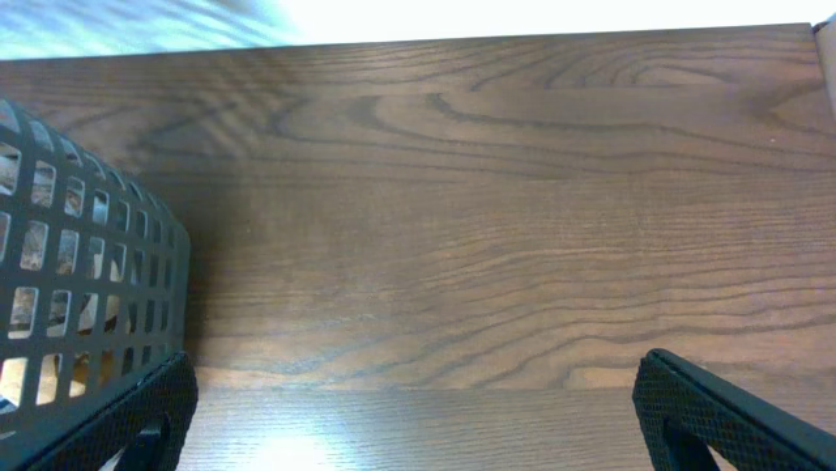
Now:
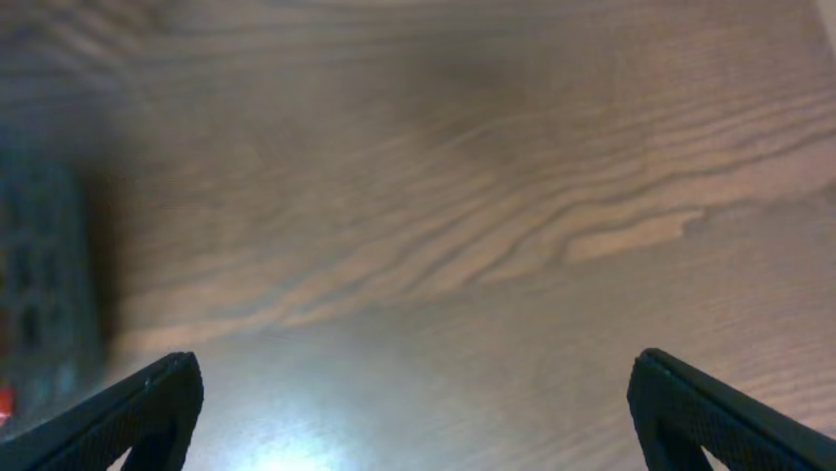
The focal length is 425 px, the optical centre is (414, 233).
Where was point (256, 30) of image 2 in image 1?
[347, 143]
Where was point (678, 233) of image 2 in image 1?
hidden
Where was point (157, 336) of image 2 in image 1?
[222, 375]
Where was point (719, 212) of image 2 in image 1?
[721, 371]
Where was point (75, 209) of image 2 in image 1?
[186, 262]
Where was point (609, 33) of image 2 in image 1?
[642, 190]
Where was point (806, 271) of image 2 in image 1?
hidden
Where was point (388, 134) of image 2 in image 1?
[435, 246]
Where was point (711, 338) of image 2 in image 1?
out of view
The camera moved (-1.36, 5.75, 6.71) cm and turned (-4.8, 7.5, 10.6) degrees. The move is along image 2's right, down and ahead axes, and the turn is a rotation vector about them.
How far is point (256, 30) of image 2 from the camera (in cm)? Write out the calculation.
Match in image 1: (347, 143)
Lens distortion: small
Without the rotation = (347, 143) rotated by (4.8, -7.5, -10.6) degrees = (267, 122)
Parallax in y = 122 - 30 = 92 px
Pixels from centre = 122 - 233 = -111 px
Depth = (focal length * move down - pixels from centre * move ahead) / parallax = (425 * 5.75 - (-111) * 6.71) / 92 = (2443.75 - (-744.81)) / 92 = 3188.56 / 92 = 34.7 cm
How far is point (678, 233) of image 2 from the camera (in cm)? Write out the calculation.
Match in image 1: hidden, so can't triangulate
Estimated depth ≈ 33.3 cm
